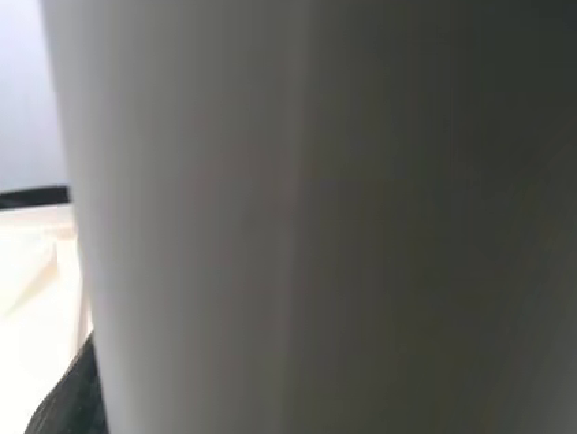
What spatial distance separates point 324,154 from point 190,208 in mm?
12

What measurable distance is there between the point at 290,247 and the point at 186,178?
0.034 ft

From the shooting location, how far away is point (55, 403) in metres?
0.060

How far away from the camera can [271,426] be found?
0.052 meters

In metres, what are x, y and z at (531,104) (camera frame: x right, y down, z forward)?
(0.018, -0.008, 0.042)

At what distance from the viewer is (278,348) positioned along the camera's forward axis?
0.049m

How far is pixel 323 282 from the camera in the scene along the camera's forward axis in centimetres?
4.6

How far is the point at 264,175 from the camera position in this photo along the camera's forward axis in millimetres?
44

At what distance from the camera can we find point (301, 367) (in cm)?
4.9

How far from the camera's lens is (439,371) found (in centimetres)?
5.0

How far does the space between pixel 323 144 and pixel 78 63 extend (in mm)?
24

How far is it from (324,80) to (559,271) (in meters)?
0.026

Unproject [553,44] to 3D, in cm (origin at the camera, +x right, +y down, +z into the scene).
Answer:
(1.8, -1.2, 4.1)

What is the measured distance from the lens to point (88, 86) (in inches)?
1.93

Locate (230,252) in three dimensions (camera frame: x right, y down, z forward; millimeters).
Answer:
(-5, 3, 46)

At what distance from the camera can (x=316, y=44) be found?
0.132ft

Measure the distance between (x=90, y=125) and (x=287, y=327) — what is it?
0.026m
